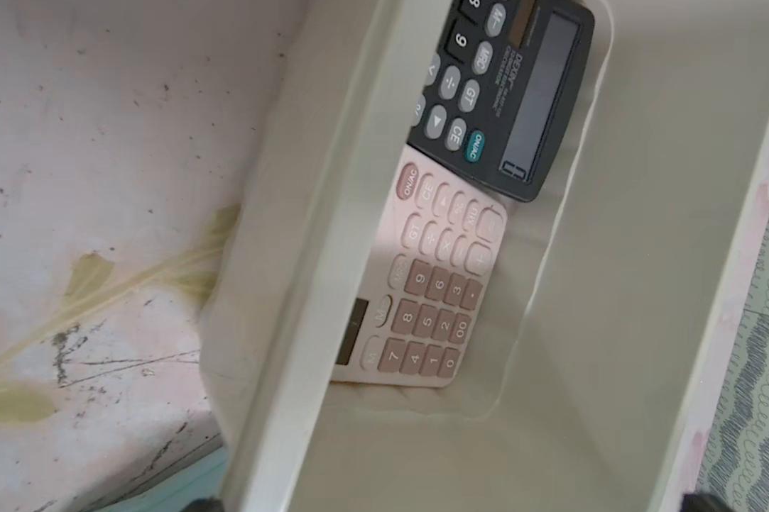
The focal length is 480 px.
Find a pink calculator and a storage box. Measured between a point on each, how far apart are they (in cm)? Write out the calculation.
Pink calculator: pixel (440, 231), depth ≈ 27.0 cm
Storage box: pixel (554, 440), depth ≈ 27.7 cm
Gap in the image plane ≈ 13.1 cm
Depth gap = 27.7 - 27.0 = 0.7 cm
Total distance = sqrt(gap in the image plane^2 + depth gap^2) = sqrt(13.1^2 + 0.7^2) = 13.1 cm
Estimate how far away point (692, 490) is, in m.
0.678
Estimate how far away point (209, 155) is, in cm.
21.5
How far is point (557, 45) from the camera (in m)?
0.290
